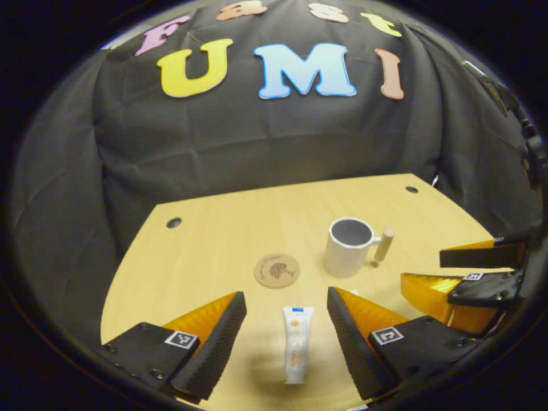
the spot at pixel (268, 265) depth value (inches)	15.9
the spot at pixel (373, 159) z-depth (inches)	32.4
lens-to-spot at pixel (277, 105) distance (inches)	26.9
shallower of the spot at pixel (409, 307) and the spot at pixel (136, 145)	spot at pixel (409, 307)
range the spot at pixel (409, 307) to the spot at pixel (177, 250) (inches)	23.9
